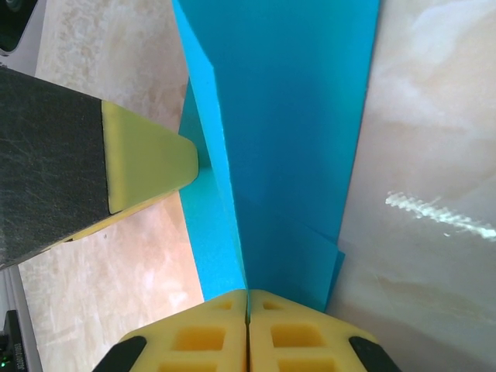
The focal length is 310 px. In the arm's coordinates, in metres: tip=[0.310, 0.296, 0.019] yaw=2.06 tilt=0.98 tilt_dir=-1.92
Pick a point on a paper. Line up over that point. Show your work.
Paper: at (287, 116)
Going straight down, the gripper lands at: (272, 300)
Gap right in the picture ≈ 0.023 m
Gap up in the picture ≈ 0.050 m
Picture right, in the arm's axes = (cos(yaw), sin(yaw)) = (cos(2.06), sin(2.06)) = (-0.470, 0.883)
Picture up, in the arm's axes = (-sin(yaw), cos(yaw)) = (-0.883, -0.470)
Move = gap right * picture right + gap up * picture up = 0.023 * (-0.470, 0.883) + 0.050 * (-0.883, -0.470) = (-0.055, -0.003) m
Goal = tip + move = (0.310, 0.296) + (-0.055, -0.003) = (0.255, 0.293) m
Distance to move = sqrt((-0.055)^2 + (-0.003)^2) = 0.055 m
Lined up to begin with (within 0.02 m)? 0.055 >= 0.02, so no
